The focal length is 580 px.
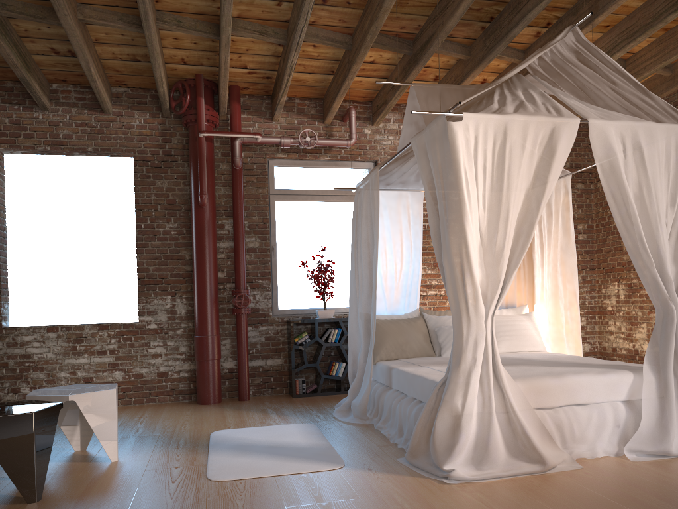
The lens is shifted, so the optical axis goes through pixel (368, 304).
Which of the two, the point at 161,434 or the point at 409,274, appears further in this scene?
the point at 409,274

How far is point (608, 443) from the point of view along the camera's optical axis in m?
3.70

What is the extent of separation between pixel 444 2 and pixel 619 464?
373cm

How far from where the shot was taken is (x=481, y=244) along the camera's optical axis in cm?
351

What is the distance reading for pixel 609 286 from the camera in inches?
292

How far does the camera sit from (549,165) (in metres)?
3.51

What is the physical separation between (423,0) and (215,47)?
1973mm

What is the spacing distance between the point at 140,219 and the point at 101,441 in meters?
3.06

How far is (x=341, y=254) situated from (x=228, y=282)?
1358 mm

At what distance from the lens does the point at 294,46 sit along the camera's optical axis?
16.2 ft

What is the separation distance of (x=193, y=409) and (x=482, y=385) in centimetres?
344

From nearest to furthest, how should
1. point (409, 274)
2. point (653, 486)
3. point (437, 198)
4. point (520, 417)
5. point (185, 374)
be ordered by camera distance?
point (653, 486)
point (520, 417)
point (437, 198)
point (409, 274)
point (185, 374)

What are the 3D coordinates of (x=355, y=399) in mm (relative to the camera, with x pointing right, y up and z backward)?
(-107, -814, -5015)

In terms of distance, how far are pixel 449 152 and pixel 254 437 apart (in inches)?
100

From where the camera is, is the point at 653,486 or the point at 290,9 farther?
the point at 290,9

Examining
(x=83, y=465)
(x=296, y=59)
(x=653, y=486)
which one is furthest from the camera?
(x=296, y=59)

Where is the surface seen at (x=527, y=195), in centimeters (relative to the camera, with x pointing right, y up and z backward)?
(97, 67, -355)

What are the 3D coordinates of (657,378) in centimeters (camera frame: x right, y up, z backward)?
(188, -47, -380)

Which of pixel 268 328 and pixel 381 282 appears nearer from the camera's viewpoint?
pixel 381 282

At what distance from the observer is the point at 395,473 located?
3440mm

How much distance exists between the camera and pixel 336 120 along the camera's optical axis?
6.79 meters

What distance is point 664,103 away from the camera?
12.5 feet

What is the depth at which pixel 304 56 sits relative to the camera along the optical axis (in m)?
5.69
